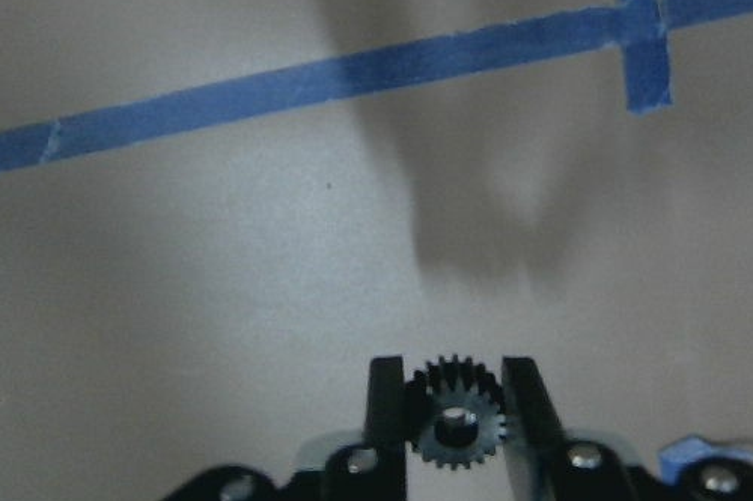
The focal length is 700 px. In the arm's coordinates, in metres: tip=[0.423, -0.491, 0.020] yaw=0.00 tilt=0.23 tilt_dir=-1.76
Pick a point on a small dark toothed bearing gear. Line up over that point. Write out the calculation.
Small dark toothed bearing gear: pixel (458, 428)
Going straight down, the gripper lands at: (452, 400)
Gap right in the picture ≈ 0.002 m
Gap up in the picture ≈ 0.000 m
Picture right, in the arm's axes = (cos(yaw), sin(yaw)) = (cos(0.00), sin(0.00)) = (1.000, 0.000)
Picture up, in the arm's axes = (-sin(yaw), cos(yaw)) = (0.000, 1.000)
Move = gap right × picture right + gap up × picture up = 0.002 × (1.000, 0.000) + 0.000 × (0.000, 1.000) = (0.002, 0.000) m
New position = tip + move = (0.423, -0.491) + (0.002, 0.000) = (0.425, -0.491) m
Distance to move = √(0.002² + 0.000²) = 0.002 m
Lined up before moving (within 0.02 m)? 0.002 < 0.02, so yes
